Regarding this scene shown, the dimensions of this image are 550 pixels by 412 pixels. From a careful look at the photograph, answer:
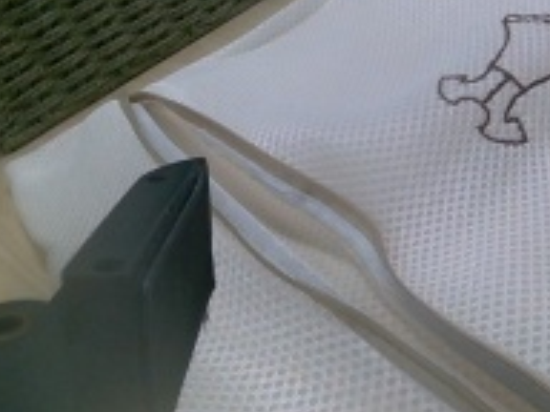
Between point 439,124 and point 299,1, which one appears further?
point 299,1

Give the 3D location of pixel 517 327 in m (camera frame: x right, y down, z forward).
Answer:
(0.071, 0.036, 0.179)

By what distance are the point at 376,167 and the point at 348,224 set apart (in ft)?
0.083

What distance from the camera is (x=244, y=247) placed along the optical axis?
244 mm

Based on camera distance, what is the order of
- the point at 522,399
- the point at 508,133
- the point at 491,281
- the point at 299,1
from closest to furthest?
1. the point at 522,399
2. the point at 491,281
3. the point at 508,133
4. the point at 299,1

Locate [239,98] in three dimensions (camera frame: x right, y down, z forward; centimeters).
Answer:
(-1.7, -5.4, 31.1)

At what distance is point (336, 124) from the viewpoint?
0.881 feet

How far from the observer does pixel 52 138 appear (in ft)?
1.144

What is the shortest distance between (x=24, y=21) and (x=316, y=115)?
19.5 cm

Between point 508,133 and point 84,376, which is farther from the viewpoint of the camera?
point 508,133

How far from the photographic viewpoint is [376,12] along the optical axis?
0.344 metres

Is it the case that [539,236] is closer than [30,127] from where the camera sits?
Yes

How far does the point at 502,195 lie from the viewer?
22.3 centimetres

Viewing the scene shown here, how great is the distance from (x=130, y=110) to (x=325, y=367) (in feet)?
0.616

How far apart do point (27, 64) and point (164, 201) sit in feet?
1.058

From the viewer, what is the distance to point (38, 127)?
1.270 feet

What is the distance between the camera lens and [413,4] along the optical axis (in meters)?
0.332

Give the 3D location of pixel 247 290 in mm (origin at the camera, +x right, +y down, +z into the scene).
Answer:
(-9, 30, 229)

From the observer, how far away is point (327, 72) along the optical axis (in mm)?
311

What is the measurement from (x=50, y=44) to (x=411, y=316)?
28.3 centimetres

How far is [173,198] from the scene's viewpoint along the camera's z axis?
0.293 feet

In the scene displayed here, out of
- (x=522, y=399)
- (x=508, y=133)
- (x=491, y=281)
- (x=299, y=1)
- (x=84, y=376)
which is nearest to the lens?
(x=84, y=376)

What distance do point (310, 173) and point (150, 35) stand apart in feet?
0.689
